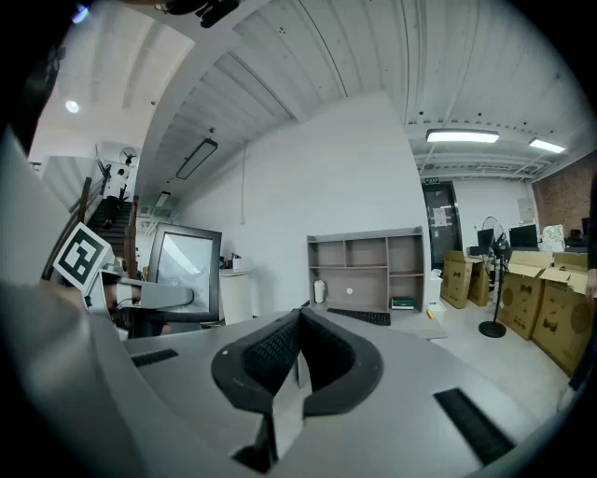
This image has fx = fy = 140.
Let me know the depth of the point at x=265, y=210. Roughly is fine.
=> 1.6 metres.
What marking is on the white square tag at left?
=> It has a black and white square fiducial marker pattern.
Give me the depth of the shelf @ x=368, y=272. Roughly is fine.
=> 1.1 metres.
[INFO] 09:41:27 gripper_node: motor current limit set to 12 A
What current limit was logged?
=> The logged motor current limit was 12 A.
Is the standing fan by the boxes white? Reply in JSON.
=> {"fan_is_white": false, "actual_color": "black"}
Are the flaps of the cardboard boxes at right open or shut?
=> Some of the cardboard boxes at right have their top flaps open.
